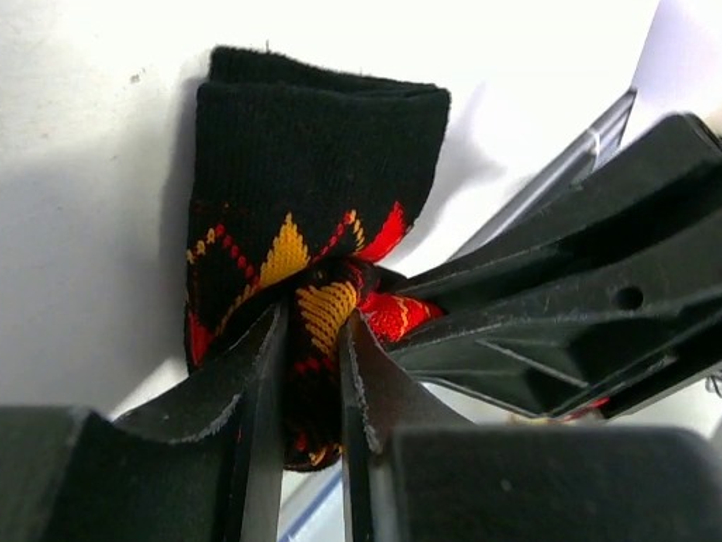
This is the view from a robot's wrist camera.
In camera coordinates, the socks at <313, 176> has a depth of 13.4 cm.
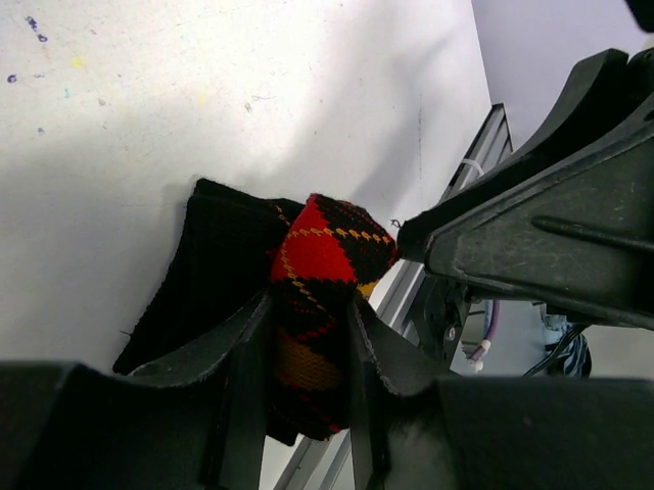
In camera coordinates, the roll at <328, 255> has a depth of 12.5 cm.
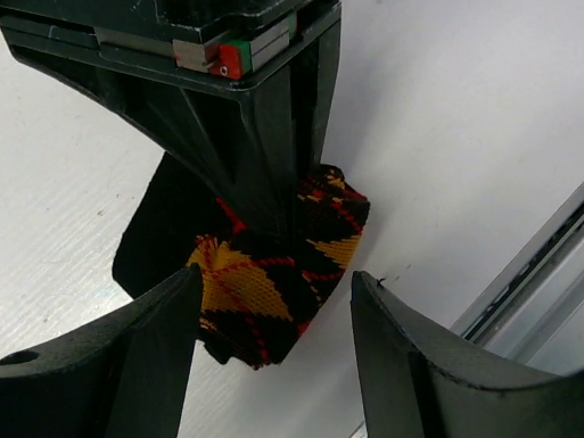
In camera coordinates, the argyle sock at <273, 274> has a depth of 17.8 cm.
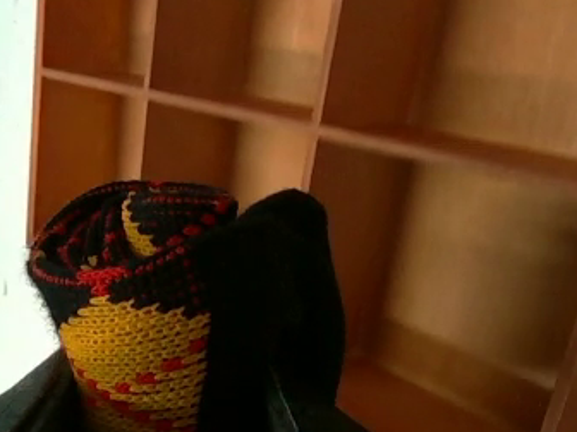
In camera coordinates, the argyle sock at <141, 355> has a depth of 10.3 cm.
